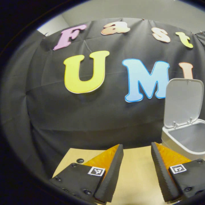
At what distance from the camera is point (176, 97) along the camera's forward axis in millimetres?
243

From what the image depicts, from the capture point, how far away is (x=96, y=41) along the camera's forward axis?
1.866 feet

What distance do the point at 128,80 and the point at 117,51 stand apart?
26.7cm

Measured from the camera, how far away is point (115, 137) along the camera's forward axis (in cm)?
63.5

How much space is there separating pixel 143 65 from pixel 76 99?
1.742ft

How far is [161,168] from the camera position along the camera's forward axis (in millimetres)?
54

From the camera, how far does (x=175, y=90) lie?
0.238 meters

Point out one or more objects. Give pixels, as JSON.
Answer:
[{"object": "garbage bin", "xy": [194, 139]}]

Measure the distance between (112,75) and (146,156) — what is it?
663 mm

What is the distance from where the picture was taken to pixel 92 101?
61.1cm

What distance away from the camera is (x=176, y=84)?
9.22 inches

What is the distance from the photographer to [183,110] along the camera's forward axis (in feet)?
0.813

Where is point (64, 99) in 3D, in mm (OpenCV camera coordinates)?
(-283, -22, 635)

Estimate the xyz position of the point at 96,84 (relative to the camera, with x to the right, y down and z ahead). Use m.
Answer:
(-0.047, -0.136, 0.600)

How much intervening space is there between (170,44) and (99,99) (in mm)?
802
